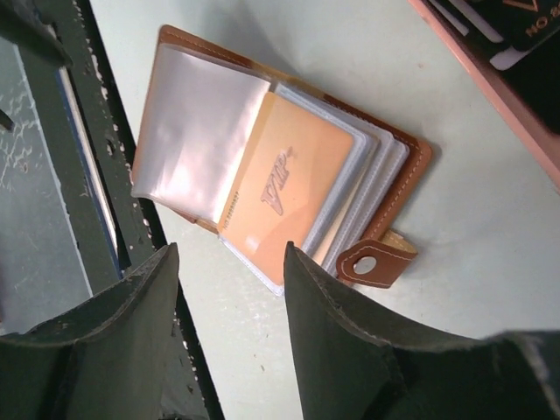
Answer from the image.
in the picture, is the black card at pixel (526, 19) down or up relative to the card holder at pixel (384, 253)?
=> Up.
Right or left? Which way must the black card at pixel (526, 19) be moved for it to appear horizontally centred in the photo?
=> Left.
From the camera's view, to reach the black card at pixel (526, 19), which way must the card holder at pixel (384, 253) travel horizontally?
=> Right.
